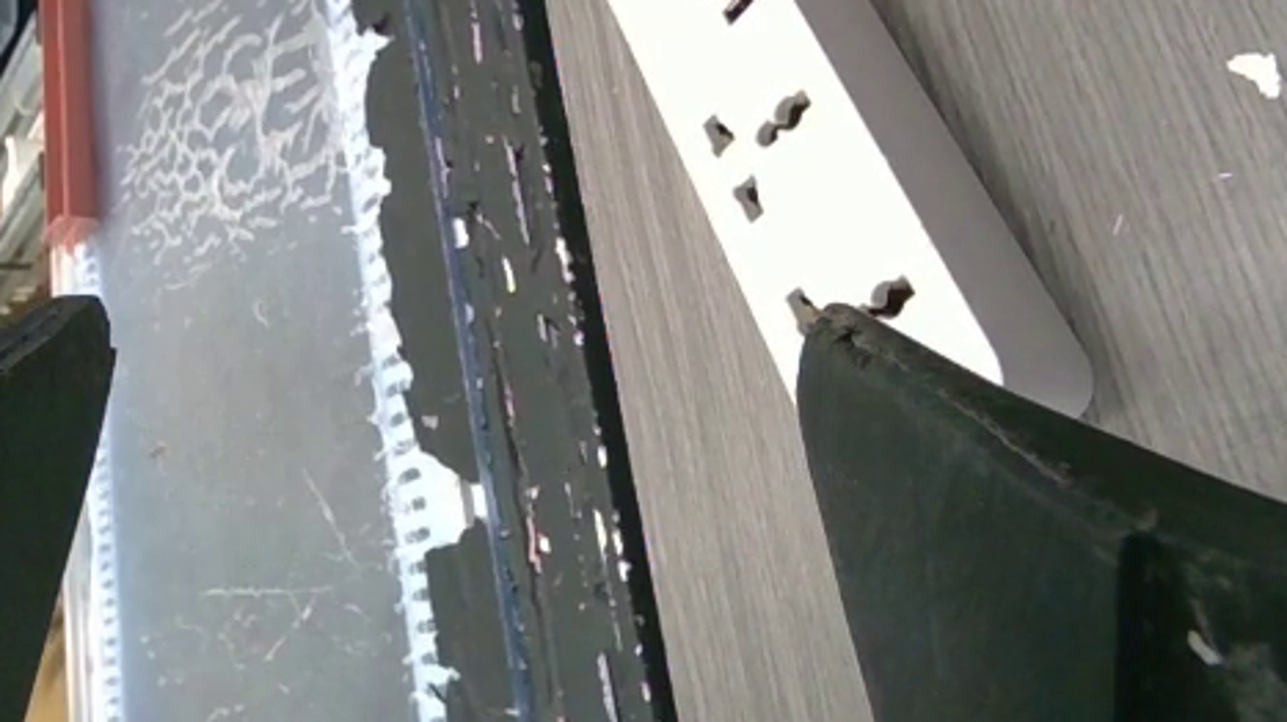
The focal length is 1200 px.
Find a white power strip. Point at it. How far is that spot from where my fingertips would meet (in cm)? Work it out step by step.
Where the fingertips would meet: pixel (443, 330), depth: about 14.9 cm
White power strip: pixel (858, 224), depth: about 25.0 cm
Ahead = object depth - fingertip depth = 25.0 - 14.9 = 10.1 cm
Right of the fingertips: about 8.5 cm
Down from the fingertips: about -1.0 cm
Distance = sqrt(ahead^2 + right^2 + down^2) = sqrt(10.1^2 + 8.5^2 + (-1.0)^2) = 13.2 cm
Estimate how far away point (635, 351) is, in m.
0.350
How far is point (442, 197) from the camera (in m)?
0.439
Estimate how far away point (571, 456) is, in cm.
37.1
